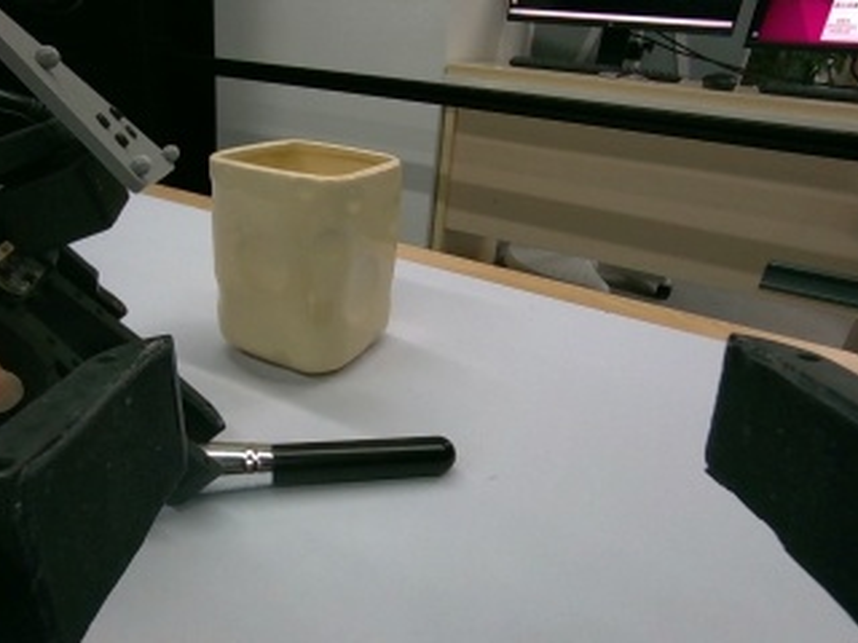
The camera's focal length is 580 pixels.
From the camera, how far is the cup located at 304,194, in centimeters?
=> about 26.8 cm
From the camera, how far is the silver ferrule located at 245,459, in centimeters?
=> about 23.2 cm
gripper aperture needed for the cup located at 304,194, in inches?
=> about 3.7 in
